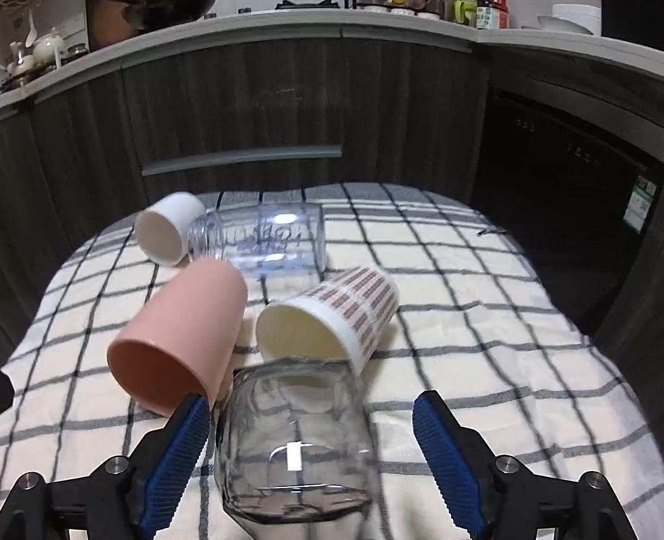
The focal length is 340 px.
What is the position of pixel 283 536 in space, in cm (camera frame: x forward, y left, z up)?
(8.9, 1.5, -9.1)

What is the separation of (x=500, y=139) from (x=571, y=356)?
717 mm

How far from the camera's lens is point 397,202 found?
47.0 cm

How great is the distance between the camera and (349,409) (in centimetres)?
10.8

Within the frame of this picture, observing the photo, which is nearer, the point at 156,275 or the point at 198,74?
the point at 156,275

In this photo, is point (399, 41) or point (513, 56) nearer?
point (513, 56)

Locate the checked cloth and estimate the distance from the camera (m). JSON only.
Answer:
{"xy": [498, 327], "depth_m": 0.270}

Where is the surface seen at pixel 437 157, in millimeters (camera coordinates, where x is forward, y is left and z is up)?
(937, -316, 341)

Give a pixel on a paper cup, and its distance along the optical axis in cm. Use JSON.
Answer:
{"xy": [334, 316], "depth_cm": 18.6}

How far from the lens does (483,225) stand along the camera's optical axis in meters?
0.43

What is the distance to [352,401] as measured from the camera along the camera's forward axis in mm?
111

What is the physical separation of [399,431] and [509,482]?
142 millimetres

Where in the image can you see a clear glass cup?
[295, 458]

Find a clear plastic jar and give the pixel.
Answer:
(263, 245)

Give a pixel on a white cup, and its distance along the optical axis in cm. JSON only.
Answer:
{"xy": [167, 234], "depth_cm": 32.0}

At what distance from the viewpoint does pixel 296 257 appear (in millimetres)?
307

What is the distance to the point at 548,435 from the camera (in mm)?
179

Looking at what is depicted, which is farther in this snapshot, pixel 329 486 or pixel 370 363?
pixel 370 363

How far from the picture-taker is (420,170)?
960 millimetres

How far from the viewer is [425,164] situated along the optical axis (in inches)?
37.33

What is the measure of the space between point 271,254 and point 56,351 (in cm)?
23.2

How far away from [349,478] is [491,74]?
3.260 feet

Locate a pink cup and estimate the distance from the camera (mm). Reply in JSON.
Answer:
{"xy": [180, 338], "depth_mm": 171}
